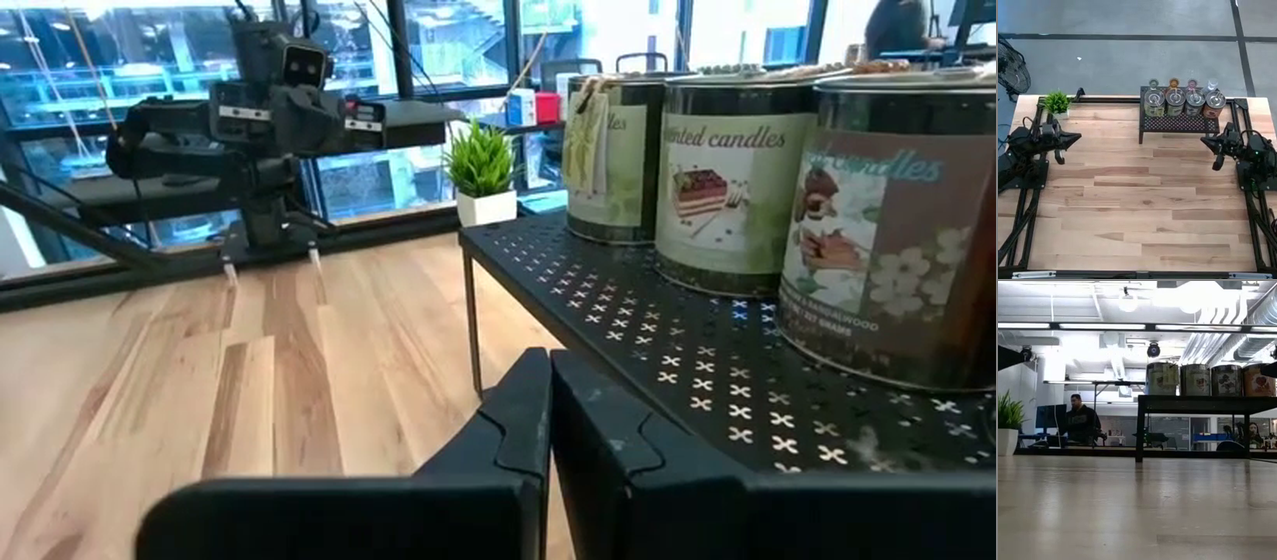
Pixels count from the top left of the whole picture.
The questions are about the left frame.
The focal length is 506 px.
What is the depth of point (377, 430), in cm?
35.9
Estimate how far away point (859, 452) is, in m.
0.135
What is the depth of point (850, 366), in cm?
16.7
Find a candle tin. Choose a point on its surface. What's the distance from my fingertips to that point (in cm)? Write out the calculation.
Where the fingertips would meet: pixel (555, 367), depth ≈ 10.9 cm
Candle tin: pixel (731, 177), depth ≈ 20.2 cm
Forward = object depth - fingertip depth = 20.2 - 10.9 = 9.3 cm
Right of the fingertips ≈ 8.0 cm
Down from the fingertips ≈ -6.0 cm
Distance = sqrt(forward^2 + right^2 + down^2) = sqrt(9.3^2 + 8.0^2 + (-6.0)^2) = 13.7 cm
